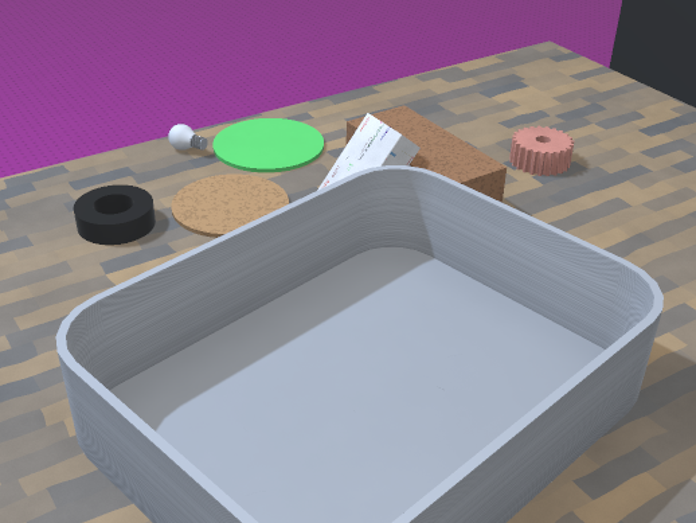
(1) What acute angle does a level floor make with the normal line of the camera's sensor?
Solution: 34 deg
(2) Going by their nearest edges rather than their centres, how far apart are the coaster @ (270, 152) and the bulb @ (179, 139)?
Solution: 0.3 inches
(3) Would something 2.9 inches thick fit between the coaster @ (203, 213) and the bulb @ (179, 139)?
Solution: nope
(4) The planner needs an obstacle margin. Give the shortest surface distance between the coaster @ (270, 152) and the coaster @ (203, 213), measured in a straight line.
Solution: 0.5 inches
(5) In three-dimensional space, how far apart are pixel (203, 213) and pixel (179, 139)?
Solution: 4.6 inches
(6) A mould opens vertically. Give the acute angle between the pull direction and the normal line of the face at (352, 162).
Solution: 50 deg
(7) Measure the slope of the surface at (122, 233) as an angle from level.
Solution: 90 deg
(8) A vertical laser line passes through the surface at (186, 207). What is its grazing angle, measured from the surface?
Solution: 90 deg
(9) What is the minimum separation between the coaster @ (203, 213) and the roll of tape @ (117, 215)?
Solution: 0.6 inches
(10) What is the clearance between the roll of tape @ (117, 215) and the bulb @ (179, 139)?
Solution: 3.8 inches
